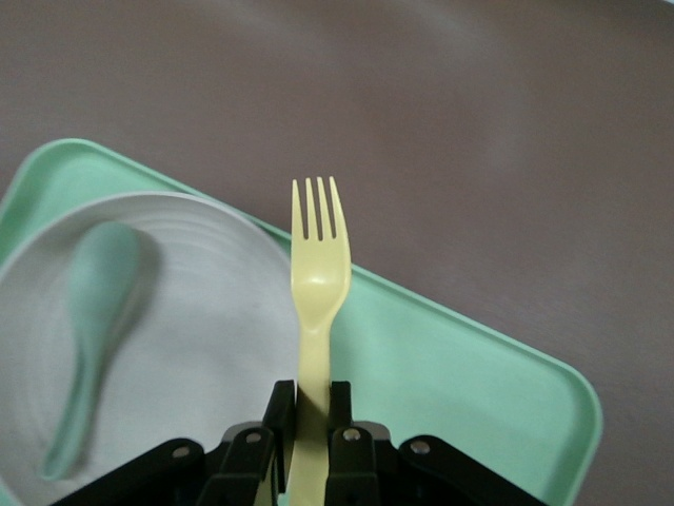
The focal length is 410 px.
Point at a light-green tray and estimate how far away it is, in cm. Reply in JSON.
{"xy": [462, 391], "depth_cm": 24.4}
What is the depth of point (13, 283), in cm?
22.5
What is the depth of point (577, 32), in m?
0.262
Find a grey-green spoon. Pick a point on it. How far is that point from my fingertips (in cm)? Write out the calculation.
Where the fingertips would meet: pixel (312, 403), depth ≈ 16.4 cm
Grey-green spoon: pixel (95, 316), depth ≈ 22.6 cm
Forward = object depth - fingertip depth = 22.6 - 16.4 = 6.2 cm
Right of the fingertips ≈ -12.6 cm
Down from the fingertips ≈ -2.5 cm
Distance = sqrt(forward^2 + right^2 + down^2) = sqrt(6.2^2 + (-12.6)^2 + (-2.5)^2) = 14.3 cm
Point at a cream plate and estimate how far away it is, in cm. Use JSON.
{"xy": [195, 348], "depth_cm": 24.3}
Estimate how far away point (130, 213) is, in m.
0.234
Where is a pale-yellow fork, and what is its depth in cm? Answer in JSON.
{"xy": [315, 279], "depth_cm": 17.1}
